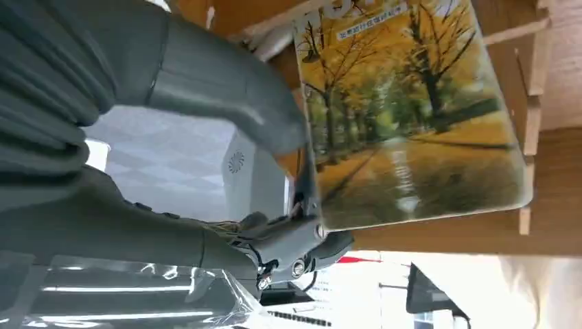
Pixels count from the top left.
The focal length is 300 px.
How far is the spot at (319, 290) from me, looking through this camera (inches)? 211.9
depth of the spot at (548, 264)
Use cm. 46.5
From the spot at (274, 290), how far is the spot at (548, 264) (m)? 0.832
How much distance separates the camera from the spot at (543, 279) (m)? 0.464
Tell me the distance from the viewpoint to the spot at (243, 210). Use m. 1.123
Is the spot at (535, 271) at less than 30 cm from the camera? No.
